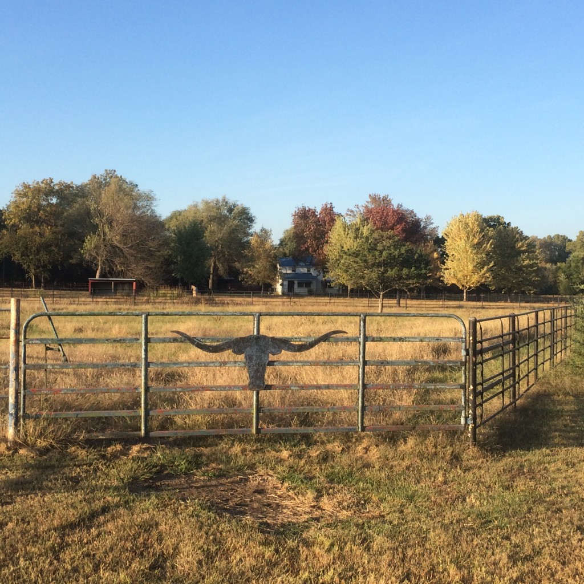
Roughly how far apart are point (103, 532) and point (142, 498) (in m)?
0.68

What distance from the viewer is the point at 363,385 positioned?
6227 millimetres

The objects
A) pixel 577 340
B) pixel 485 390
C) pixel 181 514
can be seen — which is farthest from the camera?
pixel 577 340

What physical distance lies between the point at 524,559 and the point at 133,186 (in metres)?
64.1

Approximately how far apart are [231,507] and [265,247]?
2906 inches

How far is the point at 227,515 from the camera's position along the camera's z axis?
14.1 feet

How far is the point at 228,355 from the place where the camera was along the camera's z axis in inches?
492

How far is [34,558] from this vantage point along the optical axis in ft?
11.2

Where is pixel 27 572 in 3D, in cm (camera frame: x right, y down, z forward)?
(-162, 172, 325)

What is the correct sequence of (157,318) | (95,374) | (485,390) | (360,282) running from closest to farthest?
1. (485,390)
2. (95,374)
3. (157,318)
4. (360,282)

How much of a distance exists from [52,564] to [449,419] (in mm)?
5546

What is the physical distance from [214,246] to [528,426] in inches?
2748

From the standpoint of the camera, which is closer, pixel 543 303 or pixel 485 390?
pixel 485 390

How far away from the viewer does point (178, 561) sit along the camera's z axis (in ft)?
11.3

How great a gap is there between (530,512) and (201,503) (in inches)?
109

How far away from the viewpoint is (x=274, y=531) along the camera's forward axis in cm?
407

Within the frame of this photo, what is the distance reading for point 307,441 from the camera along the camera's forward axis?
6.40 m

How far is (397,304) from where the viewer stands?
50.2 meters

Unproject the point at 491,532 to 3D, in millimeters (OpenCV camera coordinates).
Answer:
(1528, 1838, 4070)

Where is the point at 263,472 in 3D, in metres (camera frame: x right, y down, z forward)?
(-0.29, 1.84, 5.42)

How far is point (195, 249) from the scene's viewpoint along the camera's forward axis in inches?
2450

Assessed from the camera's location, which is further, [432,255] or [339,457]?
[432,255]

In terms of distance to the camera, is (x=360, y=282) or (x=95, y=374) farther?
(x=360, y=282)
